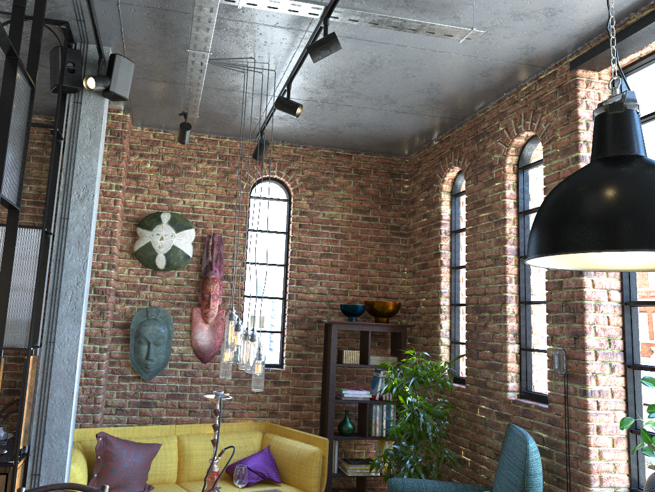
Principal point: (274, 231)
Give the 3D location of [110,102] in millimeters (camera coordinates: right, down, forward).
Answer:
(-1331, -1046, 4593)

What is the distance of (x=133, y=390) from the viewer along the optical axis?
15.7 ft

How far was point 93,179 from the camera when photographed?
137 inches

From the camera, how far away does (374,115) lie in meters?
4.57

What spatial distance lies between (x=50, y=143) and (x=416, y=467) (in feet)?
12.9

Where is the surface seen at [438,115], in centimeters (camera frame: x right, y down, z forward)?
(131, -92, 450)

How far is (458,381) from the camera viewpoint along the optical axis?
4.52 m

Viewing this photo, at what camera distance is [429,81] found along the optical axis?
388 cm

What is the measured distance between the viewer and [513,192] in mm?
3971

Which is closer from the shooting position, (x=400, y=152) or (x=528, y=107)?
(x=528, y=107)

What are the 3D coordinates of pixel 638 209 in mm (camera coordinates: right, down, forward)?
(934, -57, 1444)

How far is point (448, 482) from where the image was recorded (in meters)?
3.63

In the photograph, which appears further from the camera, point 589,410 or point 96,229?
point 96,229

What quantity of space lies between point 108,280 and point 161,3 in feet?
7.52

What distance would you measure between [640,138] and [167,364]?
4050 mm

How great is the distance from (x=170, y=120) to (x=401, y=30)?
8.24 feet

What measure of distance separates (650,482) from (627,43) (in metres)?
2.21

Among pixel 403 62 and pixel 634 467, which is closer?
pixel 634 467

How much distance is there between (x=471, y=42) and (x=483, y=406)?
8.14 feet

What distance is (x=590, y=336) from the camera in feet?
10.2

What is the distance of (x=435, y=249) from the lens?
16.0ft

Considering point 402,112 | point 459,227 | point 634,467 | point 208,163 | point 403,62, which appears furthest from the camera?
point 208,163

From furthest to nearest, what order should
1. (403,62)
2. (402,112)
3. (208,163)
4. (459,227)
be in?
(208,163), (459,227), (402,112), (403,62)
